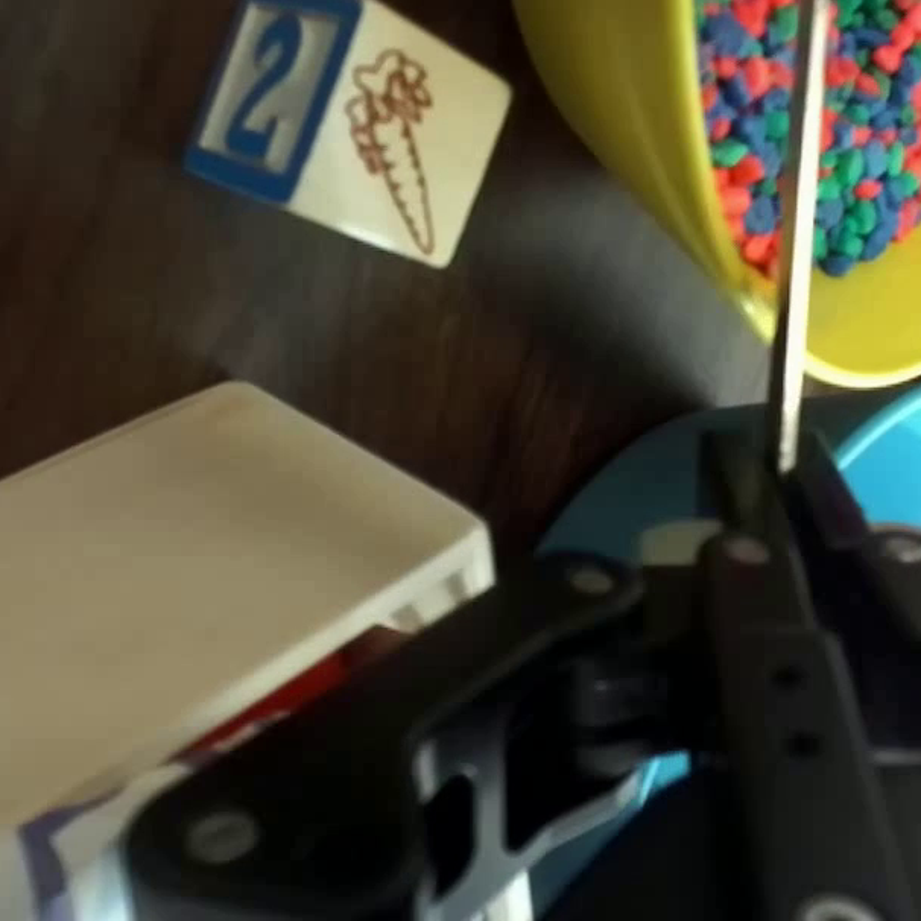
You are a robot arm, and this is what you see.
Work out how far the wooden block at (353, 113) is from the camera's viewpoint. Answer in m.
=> 0.147m
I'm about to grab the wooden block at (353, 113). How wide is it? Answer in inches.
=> 1.2in
